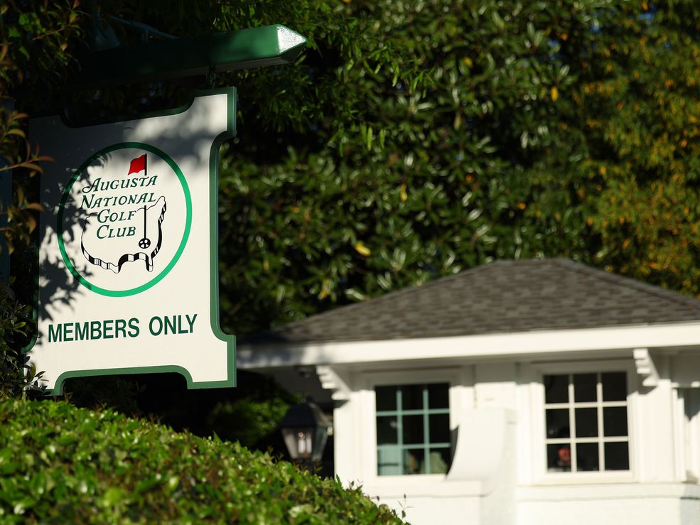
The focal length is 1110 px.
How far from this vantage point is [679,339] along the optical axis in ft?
37.7

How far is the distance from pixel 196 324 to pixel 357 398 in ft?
26.2

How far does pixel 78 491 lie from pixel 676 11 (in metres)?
17.2

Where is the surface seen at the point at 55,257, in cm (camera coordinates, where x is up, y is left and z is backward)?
(2, 146, -549)

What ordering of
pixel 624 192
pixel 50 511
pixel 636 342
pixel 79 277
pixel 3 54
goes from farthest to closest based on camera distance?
1. pixel 624 192
2. pixel 636 342
3. pixel 79 277
4. pixel 3 54
5. pixel 50 511

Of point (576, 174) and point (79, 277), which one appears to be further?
point (576, 174)

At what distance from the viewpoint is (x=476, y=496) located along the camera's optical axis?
10918 millimetres

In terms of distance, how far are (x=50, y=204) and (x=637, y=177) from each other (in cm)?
1459

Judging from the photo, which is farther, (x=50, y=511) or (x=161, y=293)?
(x=161, y=293)

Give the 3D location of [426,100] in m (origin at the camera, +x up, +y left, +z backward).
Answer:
(2.59, -1.23, -17.77)

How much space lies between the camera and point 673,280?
16874mm

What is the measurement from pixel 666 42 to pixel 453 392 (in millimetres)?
9387

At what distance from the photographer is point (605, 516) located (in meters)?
11.8

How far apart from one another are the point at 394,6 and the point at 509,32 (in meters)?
1.98

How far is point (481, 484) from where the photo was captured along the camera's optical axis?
1094 cm

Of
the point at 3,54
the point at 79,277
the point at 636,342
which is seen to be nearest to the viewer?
the point at 3,54

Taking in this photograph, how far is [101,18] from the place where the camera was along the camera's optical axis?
624cm

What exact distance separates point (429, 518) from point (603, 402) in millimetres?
2629

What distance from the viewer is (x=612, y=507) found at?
1180cm

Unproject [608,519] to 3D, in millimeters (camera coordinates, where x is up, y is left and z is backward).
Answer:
(-2725, -2739, -11758)

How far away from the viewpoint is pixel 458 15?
1783cm

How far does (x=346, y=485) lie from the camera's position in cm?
1248
